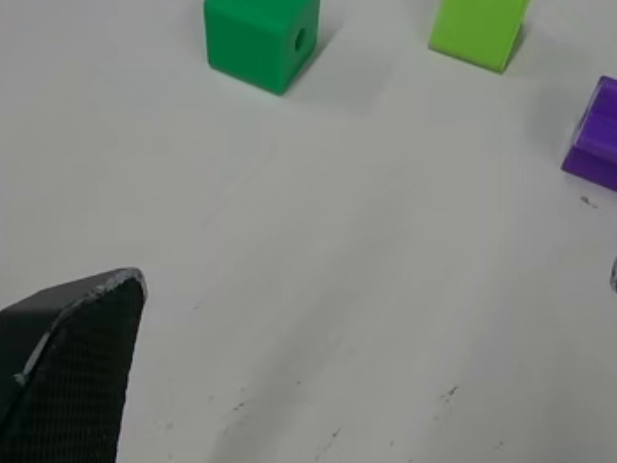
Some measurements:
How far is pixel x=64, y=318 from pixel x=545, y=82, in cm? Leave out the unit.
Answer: 23.3
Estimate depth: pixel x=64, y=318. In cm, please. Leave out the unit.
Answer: 7.4
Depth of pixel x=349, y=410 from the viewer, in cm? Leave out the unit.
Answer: 18.6
